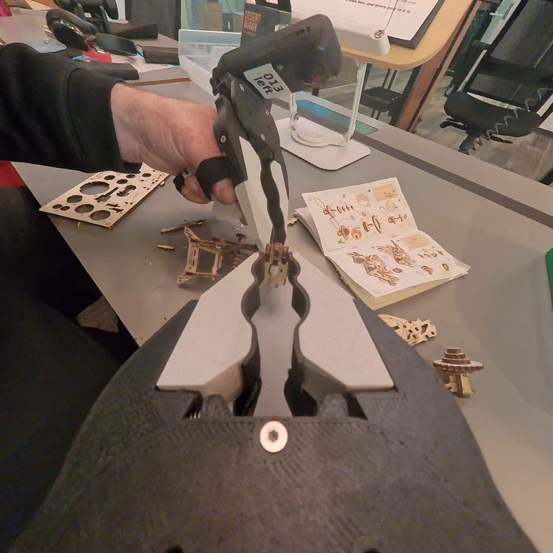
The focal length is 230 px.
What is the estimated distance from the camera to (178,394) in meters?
0.061

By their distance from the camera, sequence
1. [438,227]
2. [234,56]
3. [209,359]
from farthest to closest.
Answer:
[438,227], [234,56], [209,359]

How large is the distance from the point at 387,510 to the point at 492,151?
3.607m

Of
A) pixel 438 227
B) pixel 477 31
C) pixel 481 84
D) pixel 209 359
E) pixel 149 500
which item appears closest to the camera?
pixel 149 500

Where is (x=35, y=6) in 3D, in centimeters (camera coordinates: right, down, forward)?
(-107.6, -120.7, 103.6)

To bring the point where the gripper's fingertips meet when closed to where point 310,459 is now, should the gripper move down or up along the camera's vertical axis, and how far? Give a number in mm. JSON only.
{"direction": "down", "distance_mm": 51}

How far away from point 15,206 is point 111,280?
0.203m

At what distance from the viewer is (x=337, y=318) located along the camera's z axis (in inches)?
3.35

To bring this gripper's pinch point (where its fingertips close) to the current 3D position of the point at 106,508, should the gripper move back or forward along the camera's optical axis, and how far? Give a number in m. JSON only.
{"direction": "back", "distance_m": 0.112}

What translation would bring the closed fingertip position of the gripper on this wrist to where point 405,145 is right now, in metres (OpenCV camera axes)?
(0.305, -0.295, 0.396)

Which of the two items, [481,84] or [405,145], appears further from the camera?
[481,84]

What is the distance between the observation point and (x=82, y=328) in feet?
0.738

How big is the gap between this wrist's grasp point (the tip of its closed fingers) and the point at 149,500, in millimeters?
126

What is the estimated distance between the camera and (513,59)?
56.85 inches

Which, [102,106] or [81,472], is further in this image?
[102,106]

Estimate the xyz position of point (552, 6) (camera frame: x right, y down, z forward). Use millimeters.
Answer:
(1554, -1521, 1306)

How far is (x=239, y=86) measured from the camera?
0.674ft

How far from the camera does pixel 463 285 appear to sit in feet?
0.932

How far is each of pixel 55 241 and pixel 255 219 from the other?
0.939 ft

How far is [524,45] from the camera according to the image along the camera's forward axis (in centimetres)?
140.4

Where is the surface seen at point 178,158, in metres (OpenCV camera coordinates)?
(-0.096, -0.115, 0.225)

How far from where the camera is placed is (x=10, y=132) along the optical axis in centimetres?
21.2

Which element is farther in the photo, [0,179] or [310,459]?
[0,179]

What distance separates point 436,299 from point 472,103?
1.940 metres

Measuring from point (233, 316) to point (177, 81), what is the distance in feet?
2.841

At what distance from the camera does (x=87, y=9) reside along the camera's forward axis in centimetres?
83.3

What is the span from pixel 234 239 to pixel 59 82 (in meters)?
0.204
